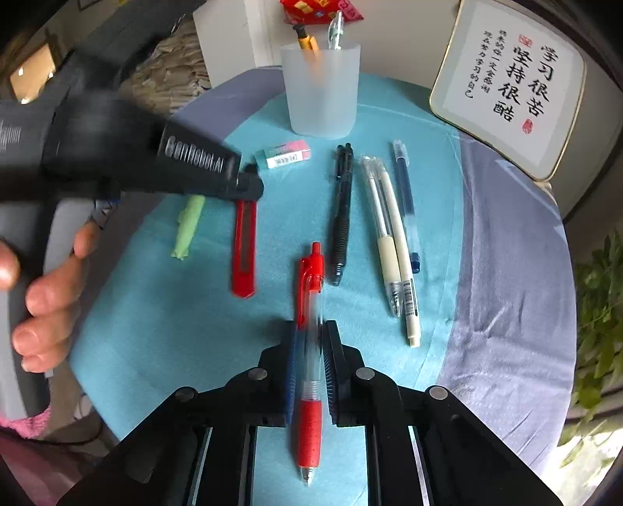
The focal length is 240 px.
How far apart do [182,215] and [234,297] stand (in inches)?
3.20

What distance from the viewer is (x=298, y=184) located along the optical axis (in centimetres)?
18.3

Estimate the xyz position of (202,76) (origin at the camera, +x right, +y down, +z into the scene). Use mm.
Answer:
(-457, -808, 705)

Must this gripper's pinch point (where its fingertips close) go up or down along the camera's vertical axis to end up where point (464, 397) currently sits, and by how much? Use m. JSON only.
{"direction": "down", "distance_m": 0.038}

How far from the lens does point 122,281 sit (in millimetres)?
150

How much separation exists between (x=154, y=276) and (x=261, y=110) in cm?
23.9

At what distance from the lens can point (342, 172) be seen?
0.588 feet

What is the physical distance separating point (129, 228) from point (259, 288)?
0.149m

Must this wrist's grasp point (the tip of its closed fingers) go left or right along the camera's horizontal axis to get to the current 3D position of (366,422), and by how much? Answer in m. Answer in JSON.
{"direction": "right", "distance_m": 0.017}

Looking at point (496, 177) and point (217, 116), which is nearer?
point (496, 177)

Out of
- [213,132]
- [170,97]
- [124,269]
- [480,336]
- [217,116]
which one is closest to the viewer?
[480,336]

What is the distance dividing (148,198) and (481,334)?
297 mm

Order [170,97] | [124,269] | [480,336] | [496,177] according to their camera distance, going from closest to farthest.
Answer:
1. [480,336]
2. [124,269]
3. [496,177]
4. [170,97]

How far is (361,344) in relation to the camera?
12.1 cm

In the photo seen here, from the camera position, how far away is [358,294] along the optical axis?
0.136 metres

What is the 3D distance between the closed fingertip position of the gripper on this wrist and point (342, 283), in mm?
33

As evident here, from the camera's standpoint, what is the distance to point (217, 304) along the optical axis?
13.8 cm

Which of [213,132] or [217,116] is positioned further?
[217,116]

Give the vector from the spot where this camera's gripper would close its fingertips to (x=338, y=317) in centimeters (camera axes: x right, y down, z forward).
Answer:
(1.5, -0.8, 0.1)

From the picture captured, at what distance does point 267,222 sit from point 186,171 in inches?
3.90

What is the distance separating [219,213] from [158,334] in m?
0.099

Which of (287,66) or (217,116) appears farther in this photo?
(217,116)

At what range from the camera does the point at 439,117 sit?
235mm

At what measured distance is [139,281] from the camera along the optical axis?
14.8 centimetres

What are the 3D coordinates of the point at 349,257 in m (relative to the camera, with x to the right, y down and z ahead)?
(0.025, -0.005, 0.148)

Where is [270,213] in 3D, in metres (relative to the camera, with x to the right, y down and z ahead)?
(-0.029, -0.038, 0.169)

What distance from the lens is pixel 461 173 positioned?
18.5 centimetres
